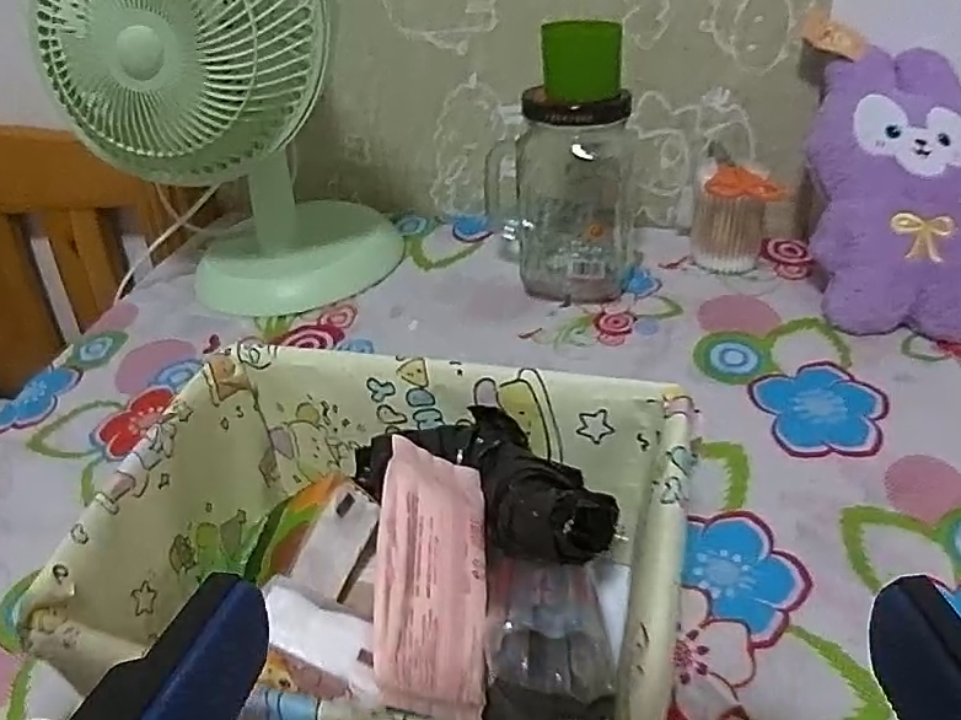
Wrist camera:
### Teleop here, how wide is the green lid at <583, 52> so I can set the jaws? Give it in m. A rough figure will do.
Approximately 0.05 metres.

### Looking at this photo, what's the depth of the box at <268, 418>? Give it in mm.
Approximately 312 millimetres.

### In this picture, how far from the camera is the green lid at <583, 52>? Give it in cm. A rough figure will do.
Approximately 44 centimetres.

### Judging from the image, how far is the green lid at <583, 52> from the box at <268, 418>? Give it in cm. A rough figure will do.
Approximately 29 centimetres.

